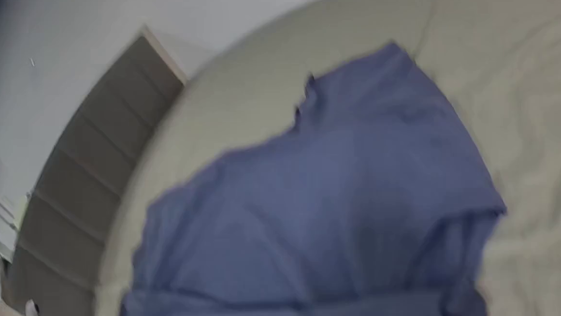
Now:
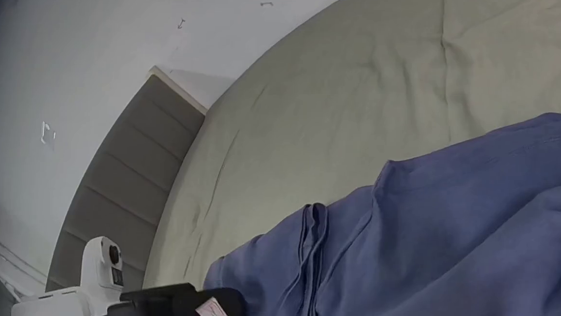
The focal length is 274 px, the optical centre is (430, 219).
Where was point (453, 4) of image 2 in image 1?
[433, 39]
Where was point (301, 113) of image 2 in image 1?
[259, 132]
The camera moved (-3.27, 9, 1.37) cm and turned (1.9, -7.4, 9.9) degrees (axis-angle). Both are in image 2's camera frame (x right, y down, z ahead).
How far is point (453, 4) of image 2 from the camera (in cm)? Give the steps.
Match in image 1: (433, 39)
Lens distortion: too large to triangulate
Depth ≈ 37.0 cm
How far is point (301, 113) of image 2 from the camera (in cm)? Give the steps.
Match in image 1: (259, 132)
Lens distortion: too large to triangulate
Depth ≈ 38.9 cm
